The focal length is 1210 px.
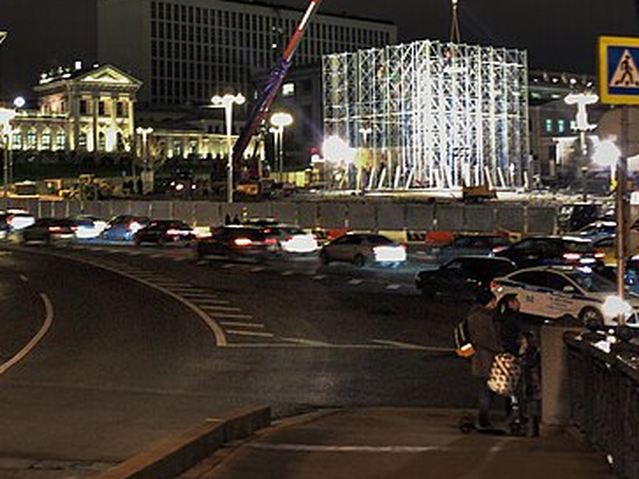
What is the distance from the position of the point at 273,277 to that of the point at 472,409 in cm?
2600

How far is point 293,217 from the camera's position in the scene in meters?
64.9

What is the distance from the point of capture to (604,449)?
40.8 ft

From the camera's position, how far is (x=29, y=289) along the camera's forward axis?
3777 centimetres

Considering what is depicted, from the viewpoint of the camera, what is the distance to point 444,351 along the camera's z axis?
24.7m

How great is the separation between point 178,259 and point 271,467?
4167 cm

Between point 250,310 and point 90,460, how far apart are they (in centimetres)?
1910

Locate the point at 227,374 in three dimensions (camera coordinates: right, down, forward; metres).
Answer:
(-1.59, 2.32, 20.97)

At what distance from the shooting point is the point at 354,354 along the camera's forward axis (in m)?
23.9

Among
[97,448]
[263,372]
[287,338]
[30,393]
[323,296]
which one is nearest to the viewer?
[97,448]

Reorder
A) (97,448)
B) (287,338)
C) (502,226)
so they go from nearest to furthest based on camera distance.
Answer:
(97,448)
(287,338)
(502,226)

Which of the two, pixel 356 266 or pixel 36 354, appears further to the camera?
pixel 356 266

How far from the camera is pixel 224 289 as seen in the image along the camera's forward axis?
125ft

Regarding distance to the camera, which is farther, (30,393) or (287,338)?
(287,338)

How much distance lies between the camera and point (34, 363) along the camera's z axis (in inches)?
856

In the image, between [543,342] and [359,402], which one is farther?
[359,402]

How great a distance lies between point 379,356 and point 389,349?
108 cm

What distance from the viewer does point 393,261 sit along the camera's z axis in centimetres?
4963

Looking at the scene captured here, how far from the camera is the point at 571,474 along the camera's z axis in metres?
11.6

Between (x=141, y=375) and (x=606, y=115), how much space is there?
391 inches

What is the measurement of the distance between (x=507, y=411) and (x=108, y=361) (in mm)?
8815

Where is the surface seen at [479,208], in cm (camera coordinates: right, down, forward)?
(748, -148, 5813)

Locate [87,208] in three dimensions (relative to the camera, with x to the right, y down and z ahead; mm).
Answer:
(-15203, -1976, 78182)
